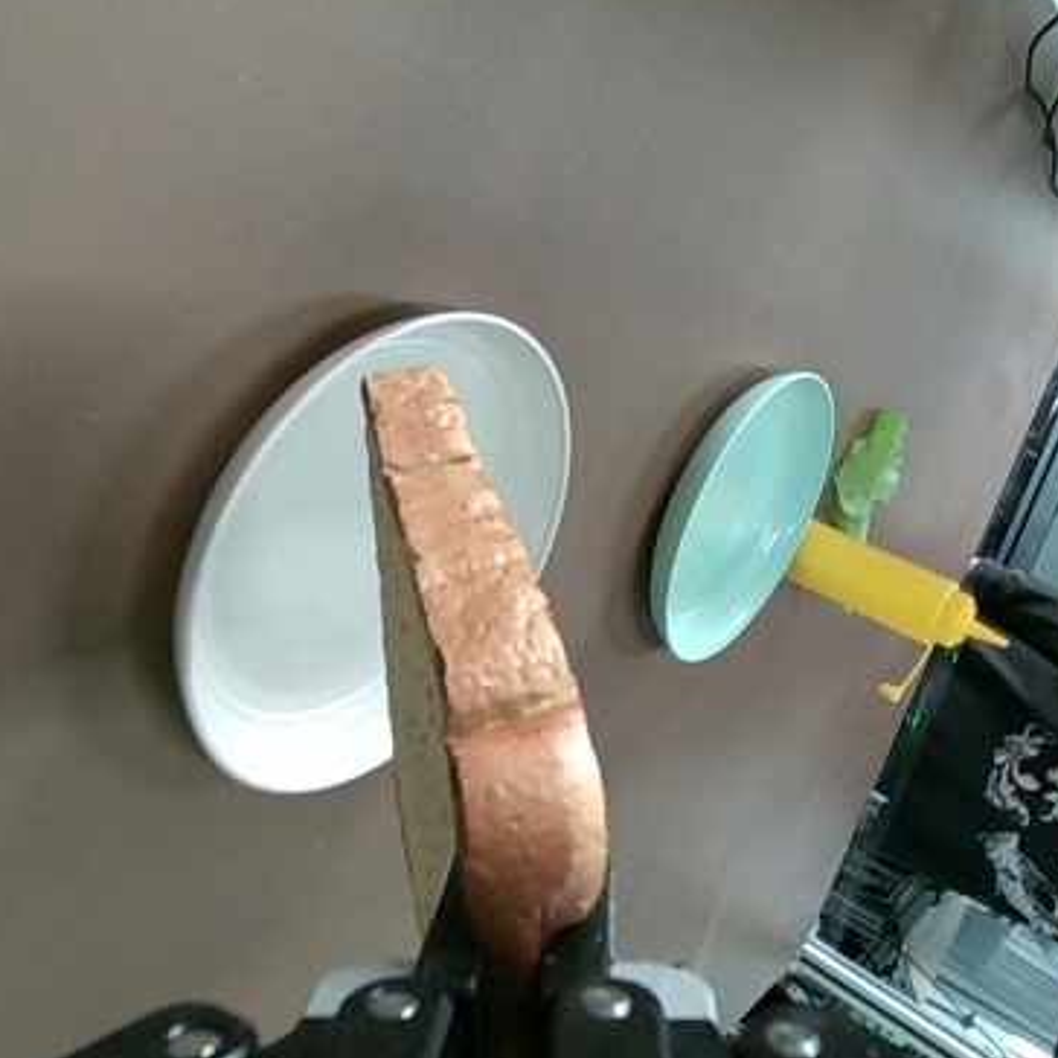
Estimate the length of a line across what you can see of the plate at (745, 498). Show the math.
Actual span ~ 19.0 cm
Edges: (671, 647), (808, 374)
Apparent span = sqrt((808 - 671)**2 + (647 - 374)**2) = 305 px
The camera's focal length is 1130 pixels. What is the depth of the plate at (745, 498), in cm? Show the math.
Depth = focal length * actual span / apparent span = 1130 * 19.0 / 305 = 70.4 cm
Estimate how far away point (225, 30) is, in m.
0.31
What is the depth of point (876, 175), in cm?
72.5
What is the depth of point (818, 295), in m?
0.73
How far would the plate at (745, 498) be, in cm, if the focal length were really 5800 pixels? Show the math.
Depth = focal length * actual span / apparent span = 5800 * 19.0 / 305 = 361.3 cm
